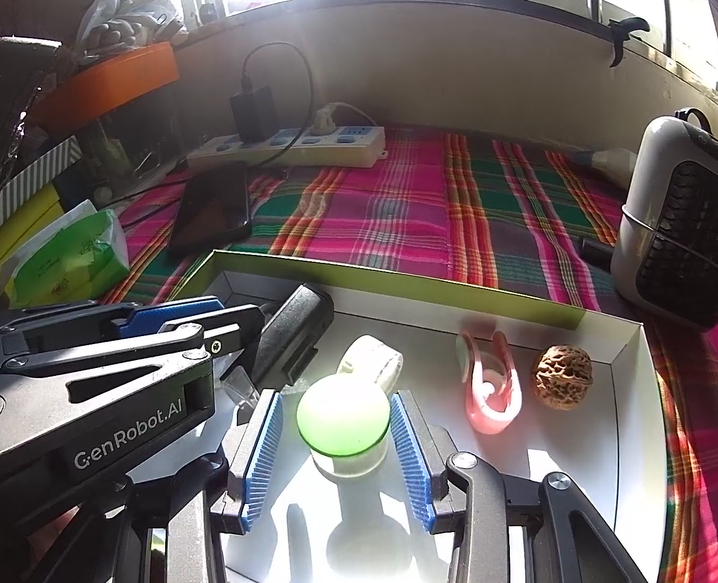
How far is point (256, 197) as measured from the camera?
0.975 ft

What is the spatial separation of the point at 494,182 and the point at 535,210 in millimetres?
56

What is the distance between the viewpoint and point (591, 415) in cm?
12.4

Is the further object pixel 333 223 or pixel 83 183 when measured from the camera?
pixel 83 183

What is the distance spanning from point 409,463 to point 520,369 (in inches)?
3.61

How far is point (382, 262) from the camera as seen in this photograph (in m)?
0.212

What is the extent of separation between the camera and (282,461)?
125 millimetres

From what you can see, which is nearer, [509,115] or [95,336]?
[95,336]

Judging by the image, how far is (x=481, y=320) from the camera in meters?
0.153

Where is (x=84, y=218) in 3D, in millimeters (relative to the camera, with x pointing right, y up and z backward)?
(-236, 70, -206)

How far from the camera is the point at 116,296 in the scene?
216 millimetres

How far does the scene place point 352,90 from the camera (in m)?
0.411

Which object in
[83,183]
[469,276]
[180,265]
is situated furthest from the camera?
[83,183]

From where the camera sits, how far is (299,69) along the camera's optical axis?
1.308ft

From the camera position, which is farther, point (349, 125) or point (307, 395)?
point (349, 125)

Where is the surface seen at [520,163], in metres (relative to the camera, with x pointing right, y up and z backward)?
(0.194, 0.154, -0.336)

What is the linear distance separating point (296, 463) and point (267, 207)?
0.736 ft

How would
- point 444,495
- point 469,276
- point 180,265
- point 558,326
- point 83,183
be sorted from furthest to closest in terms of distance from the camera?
point 83,183, point 180,265, point 469,276, point 558,326, point 444,495

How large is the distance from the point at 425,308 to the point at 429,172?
0.204 meters

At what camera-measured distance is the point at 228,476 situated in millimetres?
68

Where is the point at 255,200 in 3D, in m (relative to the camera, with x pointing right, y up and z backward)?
(-0.096, 0.087, -0.292)

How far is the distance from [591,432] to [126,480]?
0.605 ft

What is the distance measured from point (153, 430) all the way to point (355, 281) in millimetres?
118
